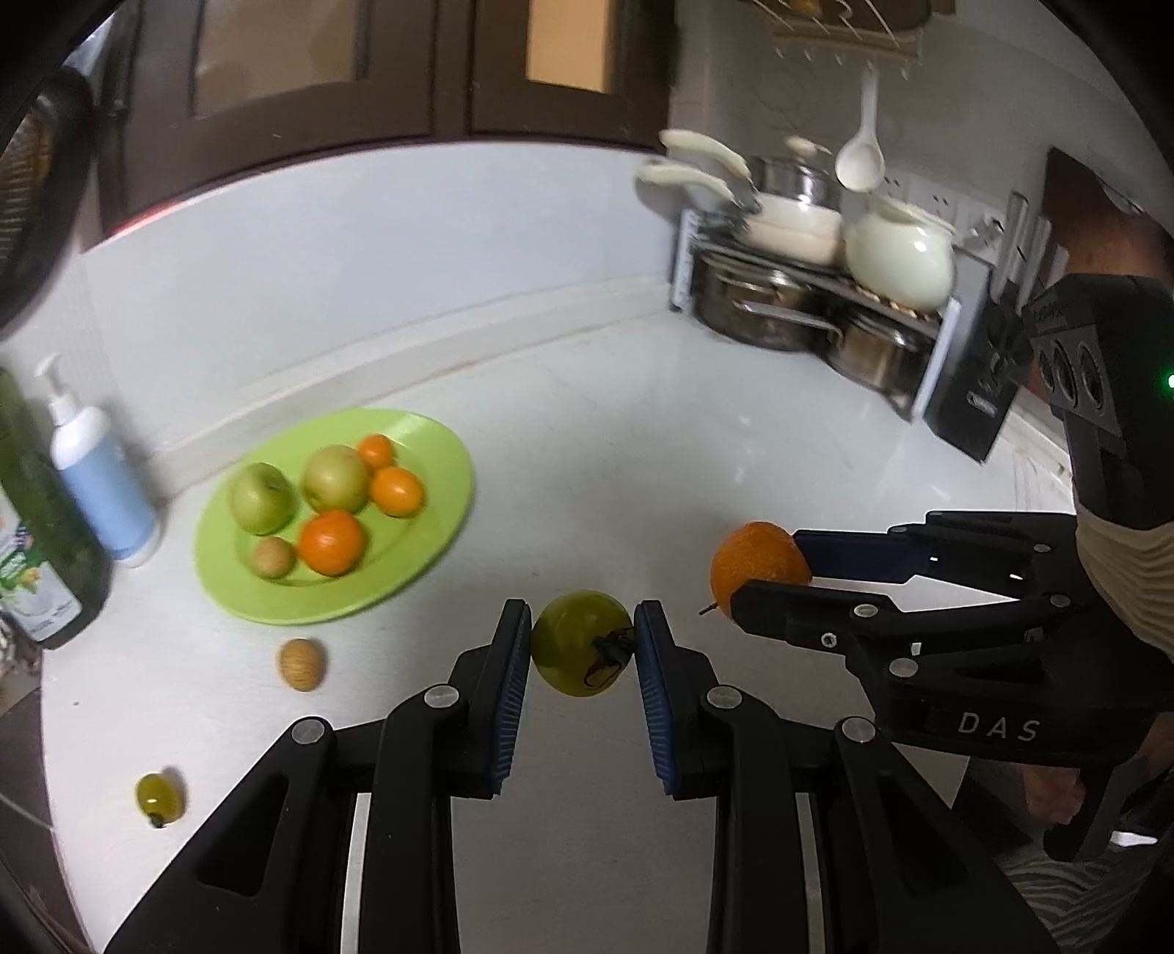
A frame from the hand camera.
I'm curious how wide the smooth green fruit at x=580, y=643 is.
approximately 27 millimetres
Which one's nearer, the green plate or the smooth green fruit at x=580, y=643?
the smooth green fruit
